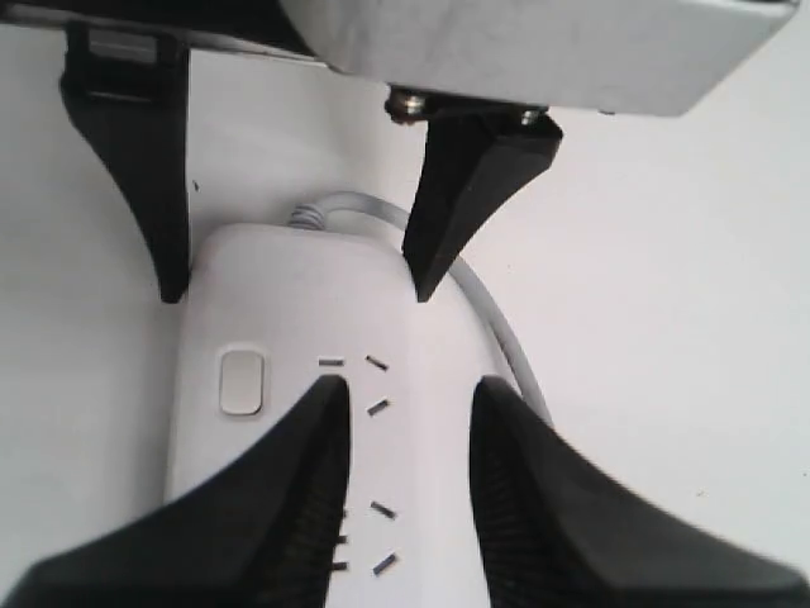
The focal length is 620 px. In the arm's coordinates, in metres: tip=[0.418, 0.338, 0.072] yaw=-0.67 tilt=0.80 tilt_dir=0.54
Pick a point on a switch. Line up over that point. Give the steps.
Switch: pixel (241, 383)
Where the gripper would land: (305, 481)
Gap right in the picture ≈ -0.026 m
Gap up in the picture ≈ 0.024 m
Picture right, in the arm's axes = (cos(yaw), sin(yaw)) = (cos(-0.67), sin(-0.67)) = (0.784, -0.621)
Picture up, in the arm's axes = (-sin(yaw), cos(yaw)) = (0.621, 0.784)
Move = gap right · picture right + gap up · picture up = -0.026 · (0.784, -0.621) + 0.024 · (0.621, 0.784) = (-0.005, 0.035) m
Goal = tip + move = (0.418, 0.338) + (-0.005, 0.035) = (0.413, 0.373) m
Length of the move = √((-0.005)² + 0.035²) = 0.035 m
Lined up before moving (within 0.02 m)? 0.035 ≥ 0.02, so no
